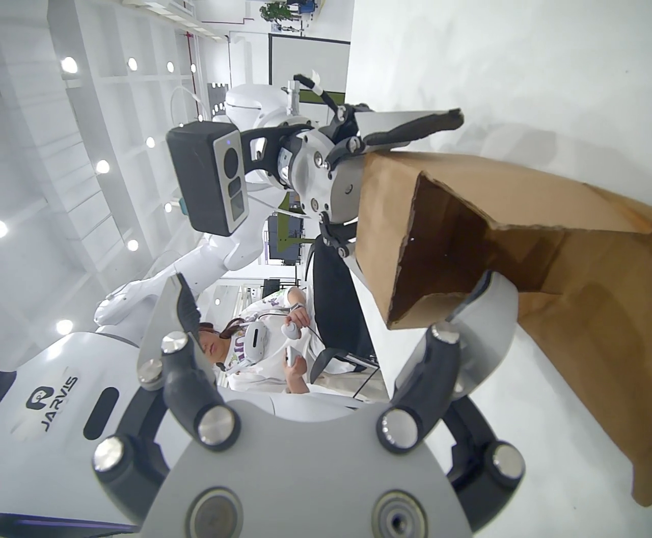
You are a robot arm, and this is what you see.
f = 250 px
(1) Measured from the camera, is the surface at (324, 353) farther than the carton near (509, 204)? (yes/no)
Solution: yes
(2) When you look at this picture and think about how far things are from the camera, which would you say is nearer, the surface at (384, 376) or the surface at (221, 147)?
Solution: the surface at (221, 147)
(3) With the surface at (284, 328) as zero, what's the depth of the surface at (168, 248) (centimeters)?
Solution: 469.7 centimeters
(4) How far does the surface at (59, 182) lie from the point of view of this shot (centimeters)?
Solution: 354.6 centimeters
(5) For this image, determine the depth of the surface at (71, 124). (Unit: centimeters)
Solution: 363.2 centimeters
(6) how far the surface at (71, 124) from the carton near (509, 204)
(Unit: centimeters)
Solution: 588.0 centimeters
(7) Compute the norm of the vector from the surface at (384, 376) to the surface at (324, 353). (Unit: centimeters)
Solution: 41.9 centimeters
